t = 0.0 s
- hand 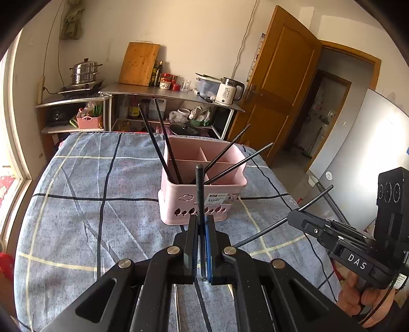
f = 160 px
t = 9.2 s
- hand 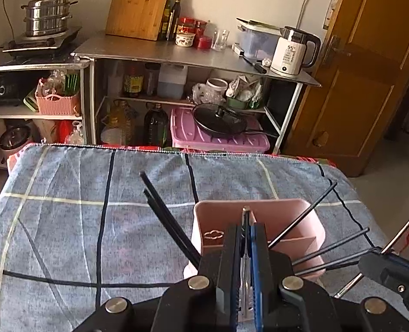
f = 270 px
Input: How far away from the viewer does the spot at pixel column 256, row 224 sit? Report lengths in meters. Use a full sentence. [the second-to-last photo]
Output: The camera sees the spot at pixel column 256, row 224 at a depth of 0.35 m.
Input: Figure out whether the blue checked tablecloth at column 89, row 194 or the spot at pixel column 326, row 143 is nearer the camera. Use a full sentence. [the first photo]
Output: When the spot at pixel column 326, row 143 and the blue checked tablecloth at column 89, row 194 are compared by distance to the camera, the closer is the blue checked tablecloth at column 89, row 194.
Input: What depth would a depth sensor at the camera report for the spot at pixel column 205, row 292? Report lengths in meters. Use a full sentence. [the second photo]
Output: The spot at pixel column 205, row 292 has a depth from the camera of 0.08 m.
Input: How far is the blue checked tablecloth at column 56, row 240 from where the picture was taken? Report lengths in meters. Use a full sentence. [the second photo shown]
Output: Measured from the camera, the blue checked tablecloth at column 56, row 240 is 0.36 m away.
